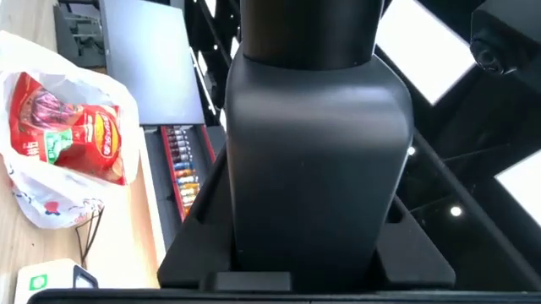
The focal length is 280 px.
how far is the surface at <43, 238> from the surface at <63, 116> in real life 21.8 cm.
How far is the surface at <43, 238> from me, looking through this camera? 46.8 cm.
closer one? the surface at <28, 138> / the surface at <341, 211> The surface at <341, 211>.
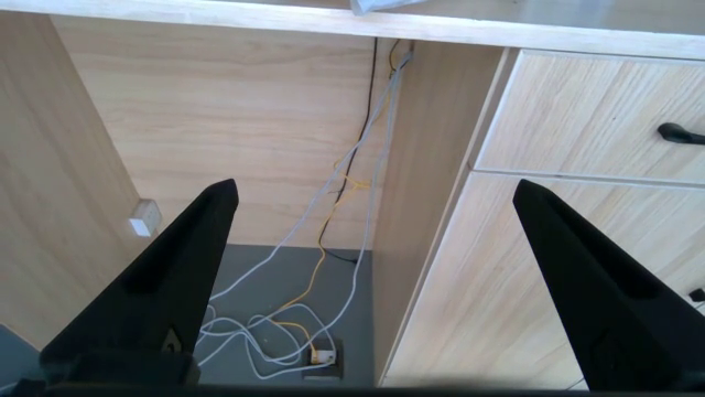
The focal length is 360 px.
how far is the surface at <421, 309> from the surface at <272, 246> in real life 78.9 cm.
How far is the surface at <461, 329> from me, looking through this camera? 64.7 cm.
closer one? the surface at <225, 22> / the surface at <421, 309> The surface at <225, 22>.
